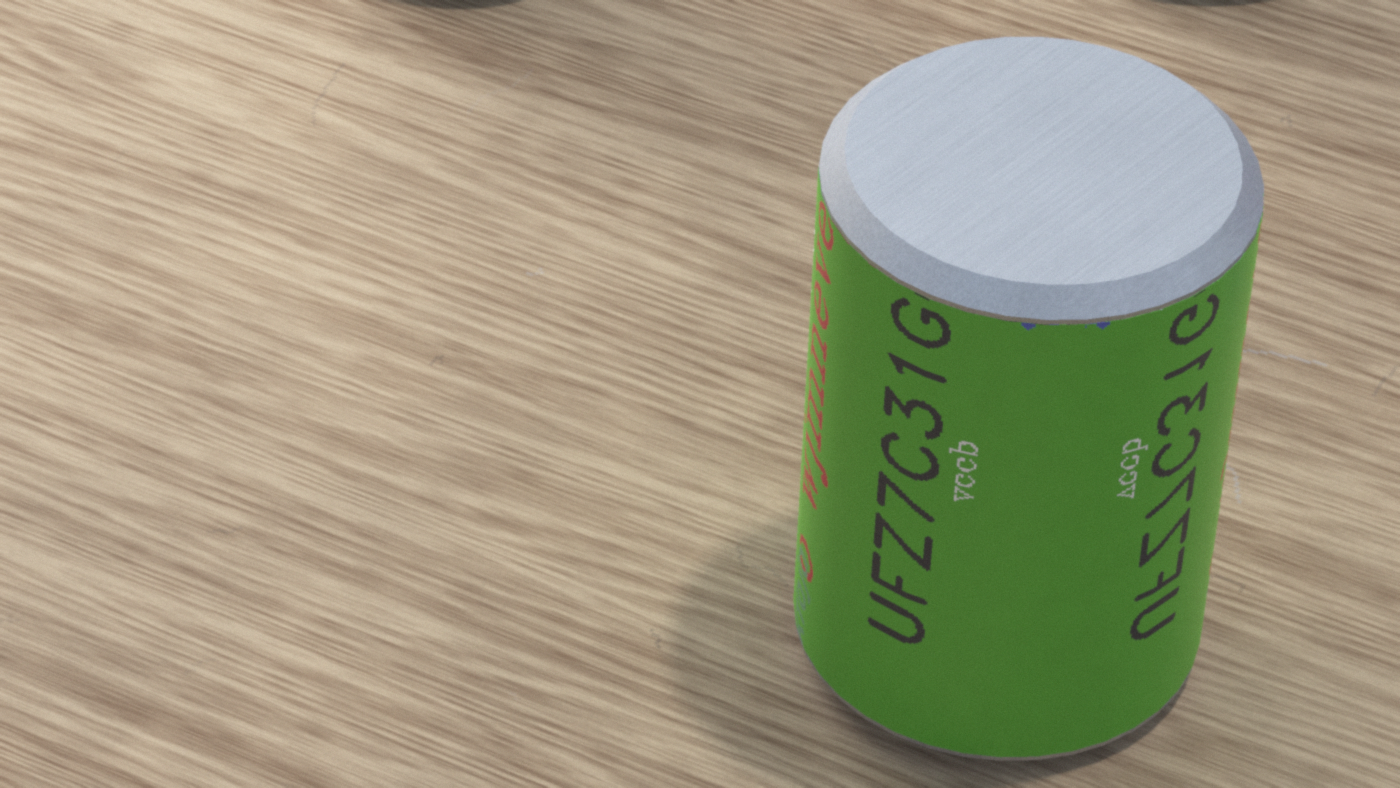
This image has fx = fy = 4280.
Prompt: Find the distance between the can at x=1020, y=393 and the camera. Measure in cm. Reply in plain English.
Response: As far as I can tell, the can at x=1020, y=393 is 69.5 cm from the camera.

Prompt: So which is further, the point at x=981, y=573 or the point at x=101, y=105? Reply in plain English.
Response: From the camera's viewpoint, the farther of the point at x=981, y=573 and the point at x=101, y=105 is the point at x=101, y=105.

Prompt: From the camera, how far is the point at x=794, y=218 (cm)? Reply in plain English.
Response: The distance between the lens and the point at x=794, y=218 is 86.9 cm.

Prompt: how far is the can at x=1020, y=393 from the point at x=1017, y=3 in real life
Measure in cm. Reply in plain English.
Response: distance from the point at x=1017, y=3 to the can at x=1020, y=393 is roughly 24.7 cm

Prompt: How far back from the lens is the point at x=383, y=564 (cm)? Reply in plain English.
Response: The z-distance from the camera to the point at x=383, y=564 is 79.0 cm.

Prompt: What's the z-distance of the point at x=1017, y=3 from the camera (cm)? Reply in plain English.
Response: The camera depth at the point at x=1017, y=3 is 92.6 cm.

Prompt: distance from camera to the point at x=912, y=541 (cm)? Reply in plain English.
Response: Relative to the camera, the point at x=912, y=541 sits at a depth of 72.4 cm.

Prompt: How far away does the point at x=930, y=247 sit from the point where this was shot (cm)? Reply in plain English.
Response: The point at x=930, y=247 is at a depth of 69.0 cm.

